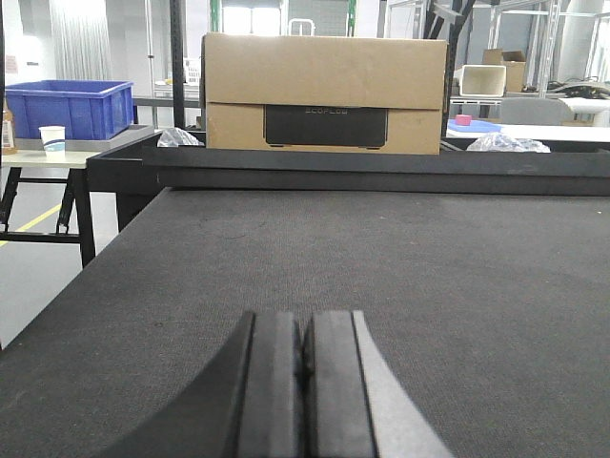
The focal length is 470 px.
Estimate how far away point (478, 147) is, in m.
1.05
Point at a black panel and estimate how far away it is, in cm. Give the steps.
Pixel: (324, 127)
Endpoints: (262, 125), (386, 128)
Size in pixels = sqrt((386 - 262)^2 + (128 - 125)^2) = 124 px
Actual size: about 23.5 cm
Distance = focal length * actual size / size in pixels = 470 * 23.5 / 124 = 89.1 cm
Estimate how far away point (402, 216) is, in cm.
77.1
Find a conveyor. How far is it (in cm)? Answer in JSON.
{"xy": [381, 248], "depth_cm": 63.0}
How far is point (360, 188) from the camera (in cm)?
89.6
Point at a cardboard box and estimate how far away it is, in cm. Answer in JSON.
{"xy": [324, 67], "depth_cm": 86.1}
